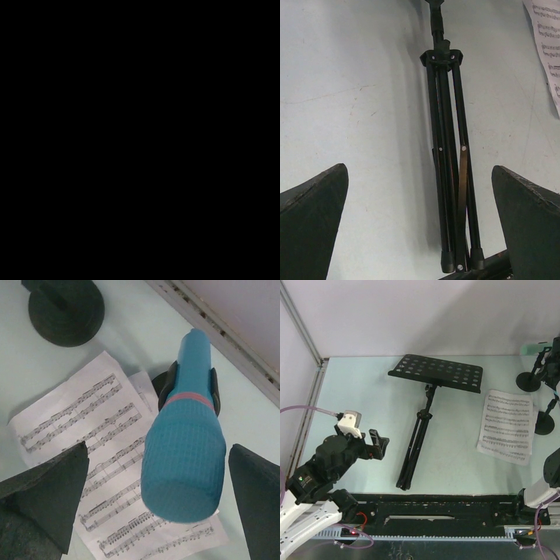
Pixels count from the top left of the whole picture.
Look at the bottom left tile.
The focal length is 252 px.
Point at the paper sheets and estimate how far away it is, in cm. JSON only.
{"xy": [103, 472], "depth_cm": 39.5}
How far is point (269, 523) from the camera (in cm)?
9.5
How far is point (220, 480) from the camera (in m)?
0.117
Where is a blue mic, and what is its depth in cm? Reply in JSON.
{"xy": [185, 449], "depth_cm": 11.4}
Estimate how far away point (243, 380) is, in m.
0.386
